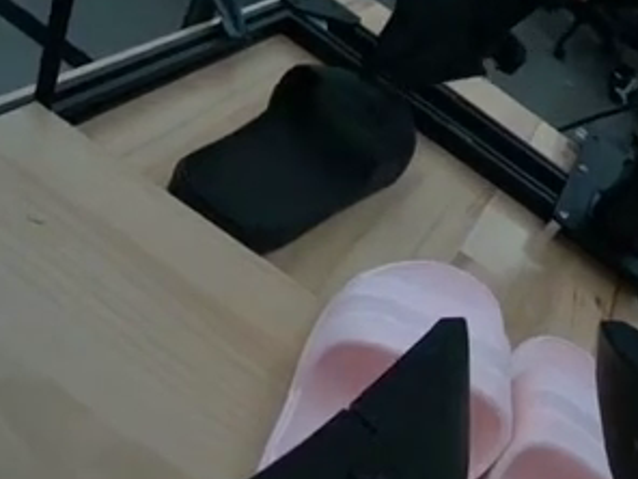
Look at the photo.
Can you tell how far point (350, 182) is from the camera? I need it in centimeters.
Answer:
The depth is 51.1 cm.
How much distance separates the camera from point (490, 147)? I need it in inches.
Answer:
That's 25.7 in.
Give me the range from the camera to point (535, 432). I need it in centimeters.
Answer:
It's roughly 29.9 cm from the lens.
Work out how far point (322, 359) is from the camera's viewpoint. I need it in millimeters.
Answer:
Roughly 308 mm.
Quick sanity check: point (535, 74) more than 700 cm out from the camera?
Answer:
no
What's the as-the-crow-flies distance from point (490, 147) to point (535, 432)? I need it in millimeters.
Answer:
Just about 401 mm.
